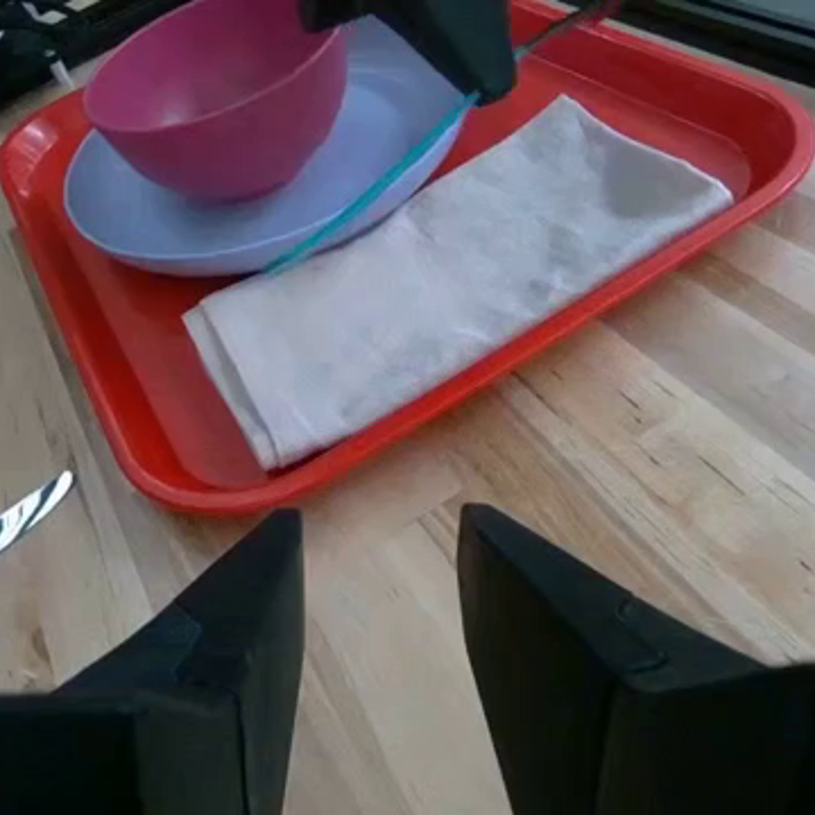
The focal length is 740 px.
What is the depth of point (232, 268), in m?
0.373
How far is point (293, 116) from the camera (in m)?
0.369
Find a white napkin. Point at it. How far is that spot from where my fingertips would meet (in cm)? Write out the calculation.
Where the fingertips would meet: at (377, 534), depth ≈ 10.9 cm
White napkin: at (331, 338), depth ≈ 34.2 cm
Ahead = object depth - fingertip depth = 34.2 - 10.9 = 23.3 cm
Right of the fingertips ≈ 0.1 cm
Down from the fingertips ≈ -5.1 cm
Distance = √(ahead² + right² + down²) = √(23.3² + 0.1² + (-5.1)²) = 23.9 cm
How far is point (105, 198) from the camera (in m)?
0.461
